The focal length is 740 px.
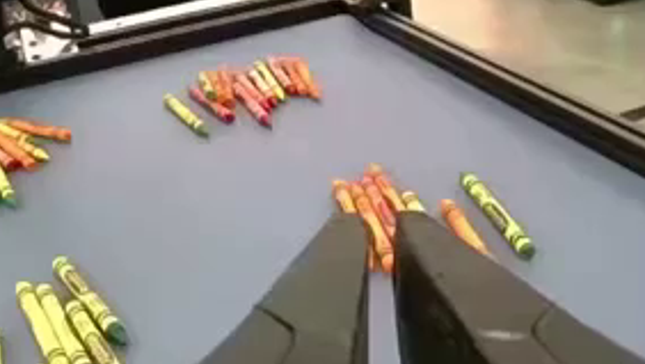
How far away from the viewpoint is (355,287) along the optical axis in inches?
3.22

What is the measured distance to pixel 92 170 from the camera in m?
0.52

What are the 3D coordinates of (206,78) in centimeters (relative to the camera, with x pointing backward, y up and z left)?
(-64.6, 9.0, 10.1)

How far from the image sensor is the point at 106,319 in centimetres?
36.1

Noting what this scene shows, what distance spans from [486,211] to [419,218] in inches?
12.74

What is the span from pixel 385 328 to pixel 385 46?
390 millimetres

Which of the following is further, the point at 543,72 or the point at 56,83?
the point at 543,72

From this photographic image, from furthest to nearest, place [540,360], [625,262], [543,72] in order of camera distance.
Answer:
[543,72], [625,262], [540,360]

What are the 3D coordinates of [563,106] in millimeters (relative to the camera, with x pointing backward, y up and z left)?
(-495, 50, -160)

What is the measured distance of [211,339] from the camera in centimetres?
35.2

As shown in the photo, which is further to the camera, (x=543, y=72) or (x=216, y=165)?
(x=543, y=72)

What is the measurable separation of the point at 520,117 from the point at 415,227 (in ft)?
1.45

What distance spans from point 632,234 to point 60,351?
0.945 feet

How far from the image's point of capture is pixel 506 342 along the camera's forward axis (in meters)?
0.07

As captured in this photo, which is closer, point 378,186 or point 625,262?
point 625,262

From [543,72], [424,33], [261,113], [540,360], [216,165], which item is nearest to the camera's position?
[540,360]

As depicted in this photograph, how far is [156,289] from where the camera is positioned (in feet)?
1.28

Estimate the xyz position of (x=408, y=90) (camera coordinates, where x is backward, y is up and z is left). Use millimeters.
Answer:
(-585, 72, -67)

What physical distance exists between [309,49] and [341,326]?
646 millimetres

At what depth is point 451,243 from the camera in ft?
0.31

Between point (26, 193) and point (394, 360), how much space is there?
0.982 feet

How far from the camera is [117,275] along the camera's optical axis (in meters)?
0.41

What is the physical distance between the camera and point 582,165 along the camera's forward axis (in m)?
0.46
